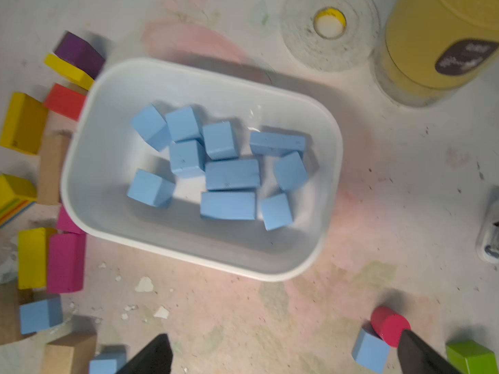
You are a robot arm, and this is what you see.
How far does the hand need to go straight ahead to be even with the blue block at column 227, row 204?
About 168 millimeters

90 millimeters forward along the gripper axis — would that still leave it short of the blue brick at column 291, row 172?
Yes

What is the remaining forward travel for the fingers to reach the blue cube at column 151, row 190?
About 164 millimeters

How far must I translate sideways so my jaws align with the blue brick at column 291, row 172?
Right 10 millimeters

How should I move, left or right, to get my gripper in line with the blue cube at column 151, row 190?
Left

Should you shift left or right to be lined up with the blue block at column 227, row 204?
Left

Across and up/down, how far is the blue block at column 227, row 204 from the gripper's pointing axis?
Left 60 millimeters, down 21 millimeters

